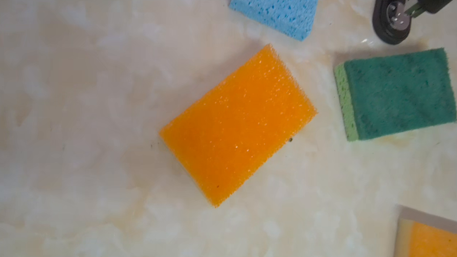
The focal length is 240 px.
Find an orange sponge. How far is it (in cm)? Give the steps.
Position in the image: (237, 125)
Edges: (186, 170), (296, 83)
Apparent size = √((296 − 186)² + (170 − 83)²) = 140 px
Real size ≈ 11.3 cm
Depth = focal length × real size ÷ apparent size = 240 × 11.3 ÷ 140 = 19.4 cm
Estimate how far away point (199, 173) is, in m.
0.179
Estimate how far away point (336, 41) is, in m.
0.242
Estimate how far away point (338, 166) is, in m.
0.228
